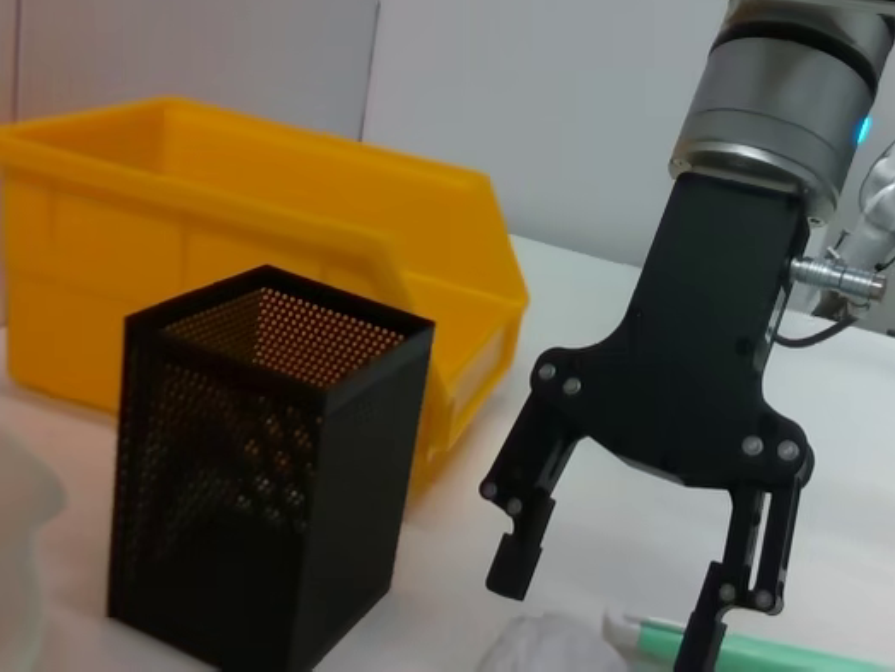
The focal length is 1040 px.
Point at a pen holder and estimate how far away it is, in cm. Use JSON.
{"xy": [250, 486], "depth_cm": 31.6}
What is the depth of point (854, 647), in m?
0.42
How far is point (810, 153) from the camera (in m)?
0.28
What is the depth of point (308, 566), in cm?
32.1
